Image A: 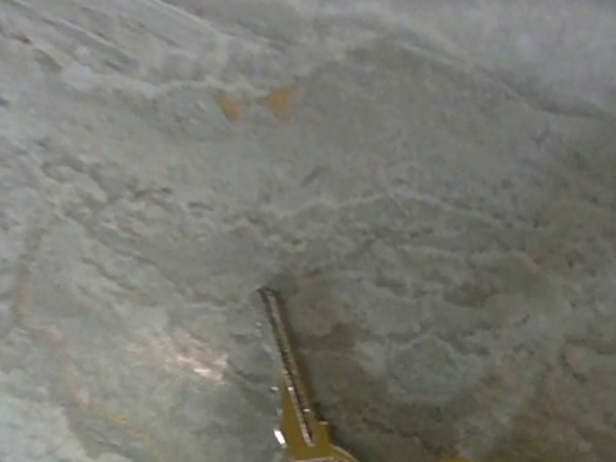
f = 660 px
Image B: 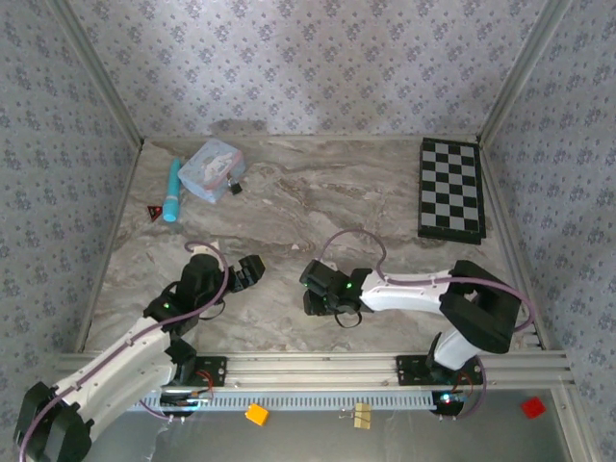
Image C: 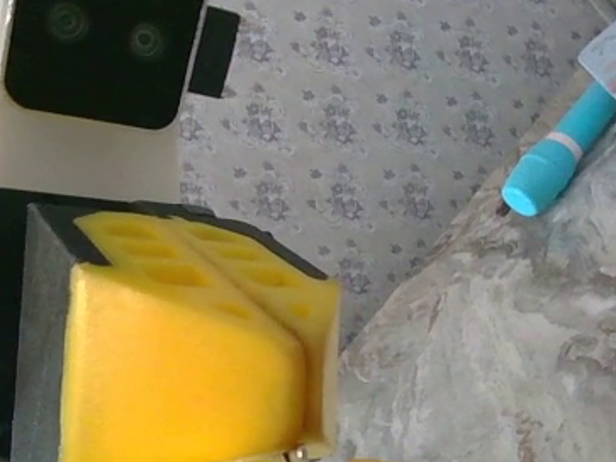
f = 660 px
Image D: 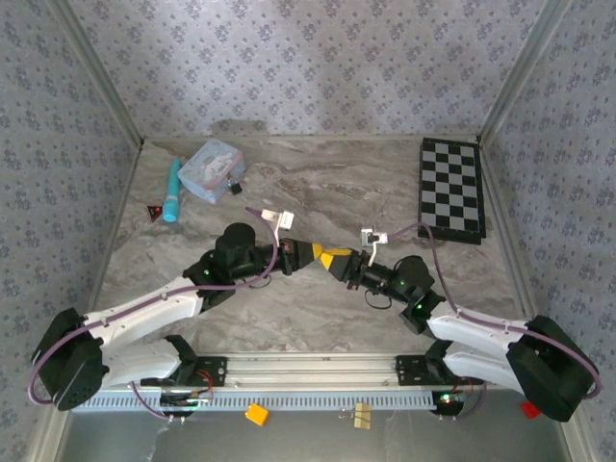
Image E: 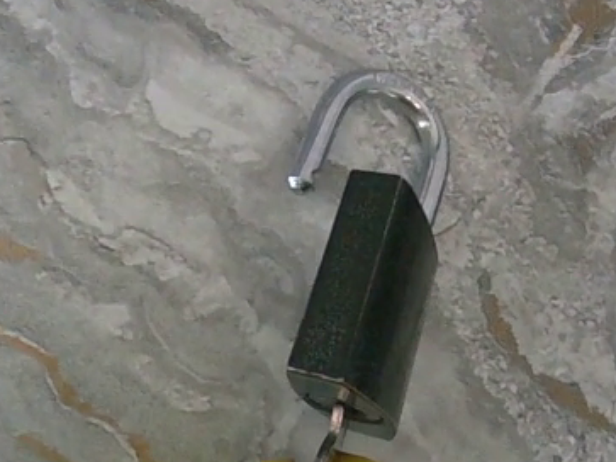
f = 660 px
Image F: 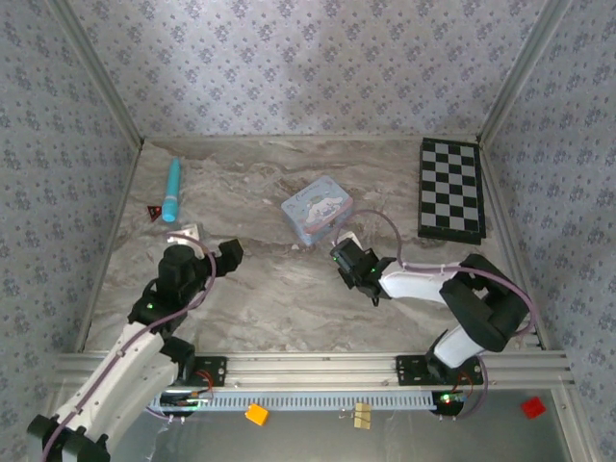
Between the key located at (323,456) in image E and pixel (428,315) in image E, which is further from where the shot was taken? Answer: pixel (428,315) in image E
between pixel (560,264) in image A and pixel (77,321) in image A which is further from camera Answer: The more distant is pixel (77,321) in image A.
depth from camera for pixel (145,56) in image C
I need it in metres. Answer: I'd estimate 0.155 m.
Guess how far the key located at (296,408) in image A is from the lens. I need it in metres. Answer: Roughly 0.098 m from the viewpoint.
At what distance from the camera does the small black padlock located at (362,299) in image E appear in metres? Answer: 0.084 m, roughly.
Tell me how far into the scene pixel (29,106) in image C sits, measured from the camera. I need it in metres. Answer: Its depth is about 0.147 m.
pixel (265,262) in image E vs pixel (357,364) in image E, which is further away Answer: pixel (265,262) in image E
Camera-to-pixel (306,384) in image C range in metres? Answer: 0.092 m.
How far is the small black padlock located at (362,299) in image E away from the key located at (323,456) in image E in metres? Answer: 0.022 m or so.
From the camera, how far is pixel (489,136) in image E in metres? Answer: Maybe 0.124 m.
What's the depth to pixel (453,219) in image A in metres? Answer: That's 0.089 m.
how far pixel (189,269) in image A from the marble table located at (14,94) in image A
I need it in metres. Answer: Approximately 0.040 m.
